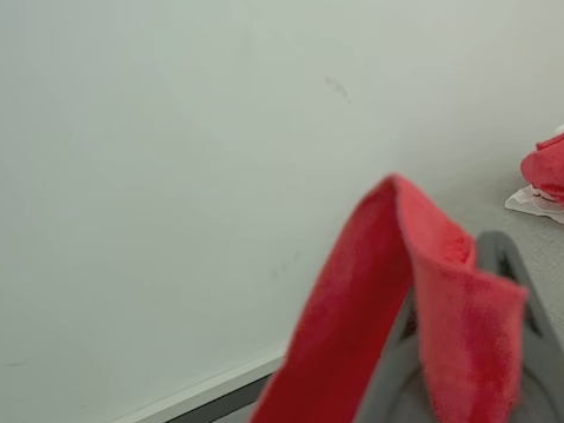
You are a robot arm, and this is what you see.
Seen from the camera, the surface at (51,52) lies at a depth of 0.54 m.
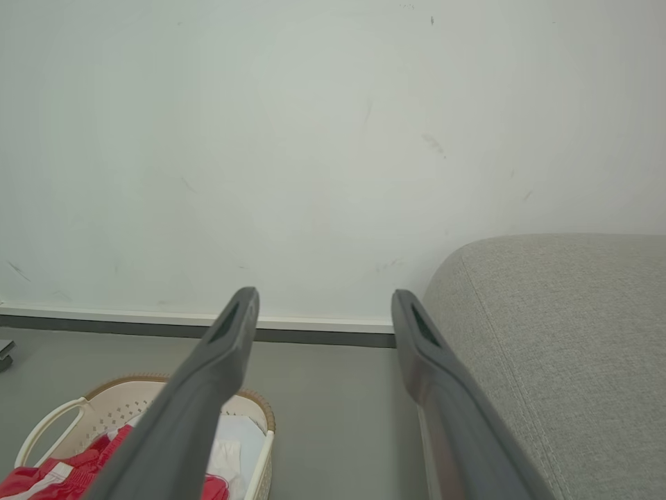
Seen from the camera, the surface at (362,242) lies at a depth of 0.63 m.
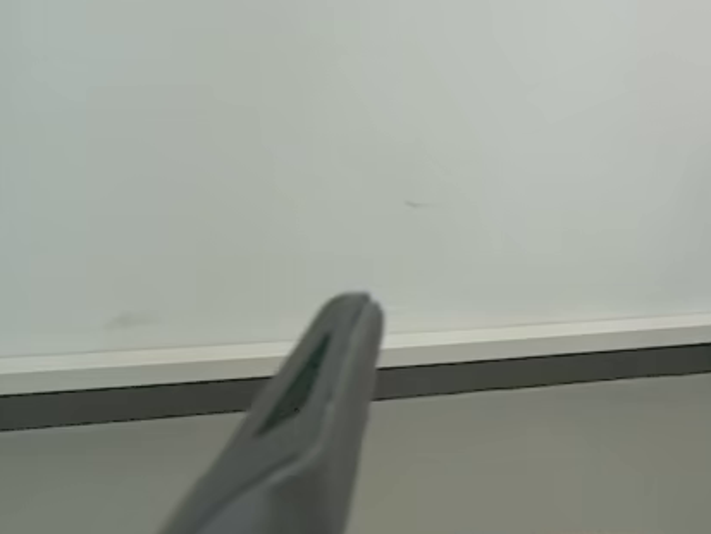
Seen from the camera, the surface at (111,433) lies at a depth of 0.70 m.
